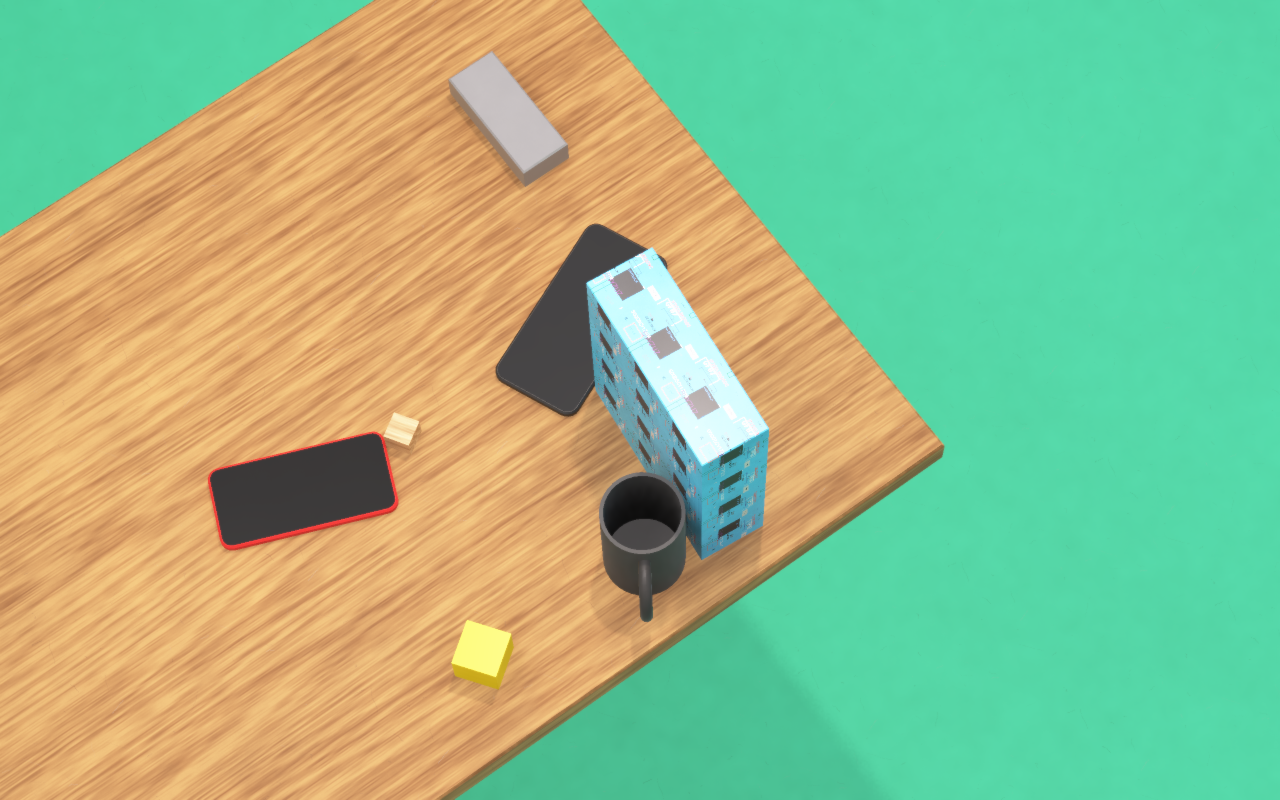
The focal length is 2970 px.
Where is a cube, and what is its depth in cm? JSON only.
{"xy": [482, 654], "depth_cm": 228.3}
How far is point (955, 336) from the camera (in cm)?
317.4
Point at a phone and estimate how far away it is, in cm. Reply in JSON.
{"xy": [302, 491], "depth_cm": 236.3}
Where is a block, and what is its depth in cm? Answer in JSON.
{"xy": [508, 118], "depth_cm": 245.8}
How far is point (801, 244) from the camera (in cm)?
321.6
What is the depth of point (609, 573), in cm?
233.0
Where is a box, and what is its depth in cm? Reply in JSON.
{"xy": [678, 401], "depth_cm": 216.1}
